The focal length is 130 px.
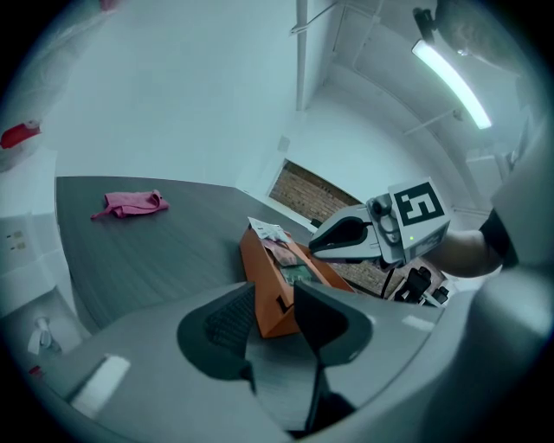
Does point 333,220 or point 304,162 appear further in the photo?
point 304,162

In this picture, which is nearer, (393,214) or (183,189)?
(393,214)

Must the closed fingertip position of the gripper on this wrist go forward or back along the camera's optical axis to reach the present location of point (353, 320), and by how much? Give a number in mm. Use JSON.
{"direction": "back", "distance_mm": 70}

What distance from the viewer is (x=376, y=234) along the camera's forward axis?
15.0 centimetres

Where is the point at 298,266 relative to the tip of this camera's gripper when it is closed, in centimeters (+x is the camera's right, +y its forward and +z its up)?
(3.6, 11.3, -2.9)

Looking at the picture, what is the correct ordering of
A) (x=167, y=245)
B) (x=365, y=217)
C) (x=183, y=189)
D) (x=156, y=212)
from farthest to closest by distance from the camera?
(x=183, y=189), (x=156, y=212), (x=167, y=245), (x=365, y=217)

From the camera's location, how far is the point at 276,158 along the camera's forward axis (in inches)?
67.49

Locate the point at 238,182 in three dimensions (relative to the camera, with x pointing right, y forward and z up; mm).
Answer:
(-329, 1181, 362)

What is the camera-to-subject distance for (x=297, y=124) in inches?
61.74

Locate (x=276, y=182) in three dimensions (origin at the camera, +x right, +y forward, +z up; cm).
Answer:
(4.7, 195.0, 58.9)

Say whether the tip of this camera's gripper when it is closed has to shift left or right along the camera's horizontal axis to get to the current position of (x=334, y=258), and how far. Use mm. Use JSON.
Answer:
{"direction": "right", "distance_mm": 73}

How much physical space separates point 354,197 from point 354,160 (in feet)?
1.76

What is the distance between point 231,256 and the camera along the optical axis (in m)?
0.27

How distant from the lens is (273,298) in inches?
5.95

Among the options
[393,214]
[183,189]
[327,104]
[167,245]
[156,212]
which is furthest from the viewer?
[327,104]

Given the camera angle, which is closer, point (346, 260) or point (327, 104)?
point (346, 260)

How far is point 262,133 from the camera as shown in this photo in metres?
1.06

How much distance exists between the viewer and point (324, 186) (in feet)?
6.07

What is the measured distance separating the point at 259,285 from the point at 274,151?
1796 millimetres

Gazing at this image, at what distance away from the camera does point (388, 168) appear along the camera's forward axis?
1509mm

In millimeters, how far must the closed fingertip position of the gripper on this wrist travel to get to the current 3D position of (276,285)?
58

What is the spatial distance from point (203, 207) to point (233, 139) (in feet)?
1.90

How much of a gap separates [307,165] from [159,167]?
1692 millimetres

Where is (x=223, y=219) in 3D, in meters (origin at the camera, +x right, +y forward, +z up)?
(-0.169, 0.429, 0.004)

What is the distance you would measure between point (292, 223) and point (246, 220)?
1.563ft

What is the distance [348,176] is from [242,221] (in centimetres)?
175.0

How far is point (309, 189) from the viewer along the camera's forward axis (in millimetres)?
1896
